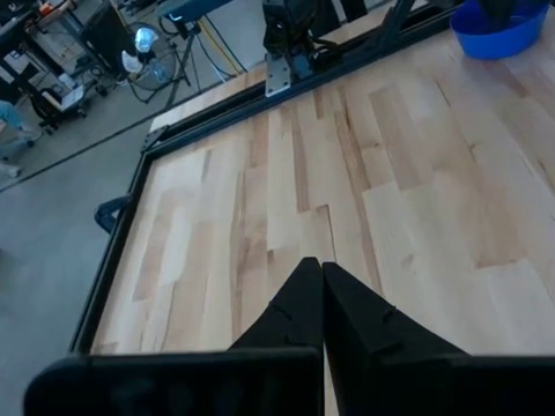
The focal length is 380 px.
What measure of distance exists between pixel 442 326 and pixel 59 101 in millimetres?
4762

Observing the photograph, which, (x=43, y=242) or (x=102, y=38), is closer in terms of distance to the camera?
(x=43, y=242)

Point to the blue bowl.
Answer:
(496, 37)

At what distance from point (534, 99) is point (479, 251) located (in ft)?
0.692

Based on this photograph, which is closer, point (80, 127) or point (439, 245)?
point (439, 245)

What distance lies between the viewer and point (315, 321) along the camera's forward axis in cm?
6.9

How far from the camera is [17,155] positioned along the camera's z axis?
4388 millimetres

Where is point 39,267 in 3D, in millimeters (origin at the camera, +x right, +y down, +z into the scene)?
(-1607, 404, 2575)

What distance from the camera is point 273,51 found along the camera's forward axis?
62.9 cm

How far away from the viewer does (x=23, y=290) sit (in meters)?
2.489

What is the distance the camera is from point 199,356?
3.6cm

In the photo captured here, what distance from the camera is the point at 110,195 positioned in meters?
2.741

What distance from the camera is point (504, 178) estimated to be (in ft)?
1.233

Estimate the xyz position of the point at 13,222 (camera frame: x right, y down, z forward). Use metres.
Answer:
(-2.251, 0.124, 3.251)

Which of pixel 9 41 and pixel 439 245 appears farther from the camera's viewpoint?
pixel 9 41

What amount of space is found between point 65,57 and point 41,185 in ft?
5.057

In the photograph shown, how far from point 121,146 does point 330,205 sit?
3.096 m

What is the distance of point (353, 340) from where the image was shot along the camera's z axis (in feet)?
0.230
